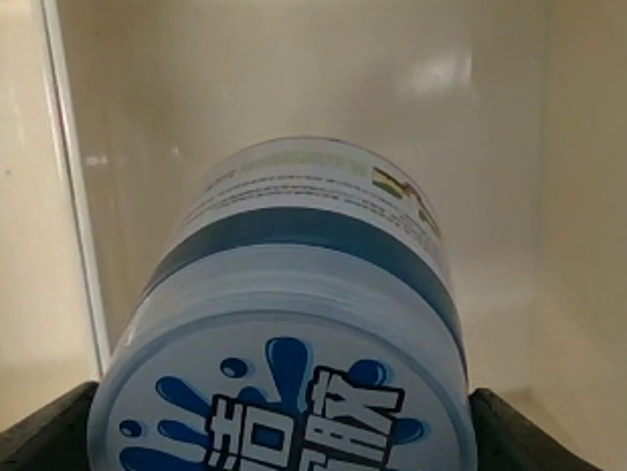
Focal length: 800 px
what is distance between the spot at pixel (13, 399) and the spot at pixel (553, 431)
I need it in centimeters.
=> 18.6 centimeters.
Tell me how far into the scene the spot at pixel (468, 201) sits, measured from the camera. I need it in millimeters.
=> 273 millimeters.
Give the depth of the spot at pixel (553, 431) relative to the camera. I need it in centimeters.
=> 27.2 centimeters.
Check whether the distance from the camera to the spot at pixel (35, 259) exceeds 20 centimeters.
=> Yes.
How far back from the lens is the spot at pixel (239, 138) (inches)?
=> 10.0 inches.
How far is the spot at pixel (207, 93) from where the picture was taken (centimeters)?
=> 24.9 centimeters.
